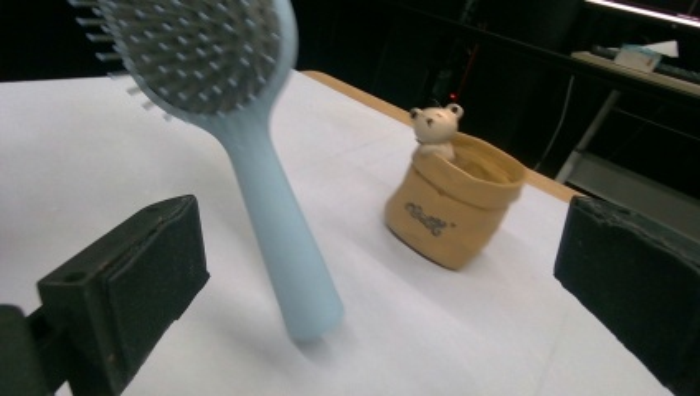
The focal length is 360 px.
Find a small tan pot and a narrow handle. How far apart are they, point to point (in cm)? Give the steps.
Small tan pot: at (453, 197), depth ≈ 23.4 cm
Narrow handle: at (309, 302), depth ≈ 17.1 cm
Offset across the image ≈ 10.0 cm
Depth offset = 23.4 - 17.1 = 6.3 cm
Distance = sqrt(offset across the image^2 + depth offset^2) = sqrt(10.0^2 + 6.3^2) = 11.8 cm
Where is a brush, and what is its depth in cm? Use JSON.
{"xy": [205, 53], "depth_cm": 14.0}
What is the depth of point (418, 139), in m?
0.242
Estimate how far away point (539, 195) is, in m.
0.394
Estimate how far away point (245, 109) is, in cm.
14.8
